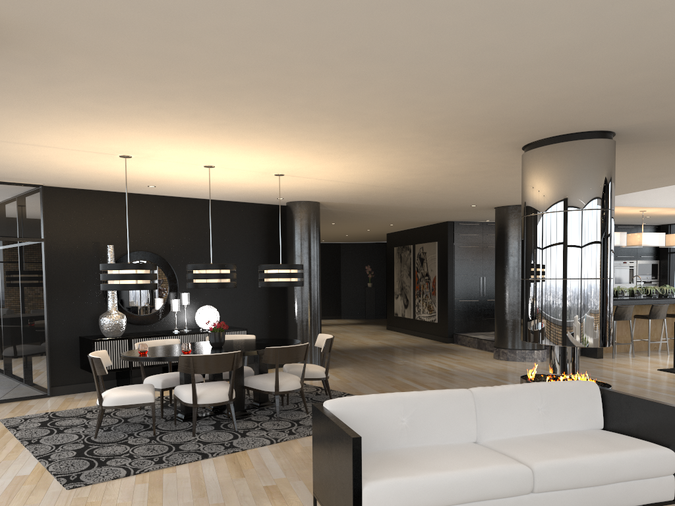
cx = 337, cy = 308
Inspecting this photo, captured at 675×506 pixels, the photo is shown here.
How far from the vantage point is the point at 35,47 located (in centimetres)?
302

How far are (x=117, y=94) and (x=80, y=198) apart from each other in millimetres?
4412

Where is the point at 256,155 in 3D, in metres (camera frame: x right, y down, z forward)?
(-0.80, -1.52, 5.78)

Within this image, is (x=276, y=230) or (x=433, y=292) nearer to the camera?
(x=276, y=230)

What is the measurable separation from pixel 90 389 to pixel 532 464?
21.3ft

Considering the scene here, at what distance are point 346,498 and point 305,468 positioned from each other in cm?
176

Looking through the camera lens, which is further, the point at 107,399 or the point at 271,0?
the point at 107,399

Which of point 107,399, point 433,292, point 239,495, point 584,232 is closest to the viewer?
point 239,495

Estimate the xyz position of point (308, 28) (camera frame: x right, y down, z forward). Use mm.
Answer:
(-143, -1364, 2833)

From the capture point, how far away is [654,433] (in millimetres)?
3539

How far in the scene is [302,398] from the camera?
639cm

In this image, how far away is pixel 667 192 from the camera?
422 inches

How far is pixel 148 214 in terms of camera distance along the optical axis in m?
8.34

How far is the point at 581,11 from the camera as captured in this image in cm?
268

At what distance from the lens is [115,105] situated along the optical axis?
4060mm

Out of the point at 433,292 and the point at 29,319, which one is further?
the point at 433,292

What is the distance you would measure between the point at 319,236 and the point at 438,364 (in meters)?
2.99

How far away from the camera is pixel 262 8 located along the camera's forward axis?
2.61 metres

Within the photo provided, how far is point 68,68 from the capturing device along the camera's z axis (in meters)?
3.33

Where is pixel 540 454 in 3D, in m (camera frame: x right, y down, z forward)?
(1.15, 0.83, 3.28)

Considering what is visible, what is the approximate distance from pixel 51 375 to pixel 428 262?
8798mm

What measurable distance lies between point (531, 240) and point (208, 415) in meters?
3.79

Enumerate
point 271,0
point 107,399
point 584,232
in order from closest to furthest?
point 271,0, point 584,232, point 107,399
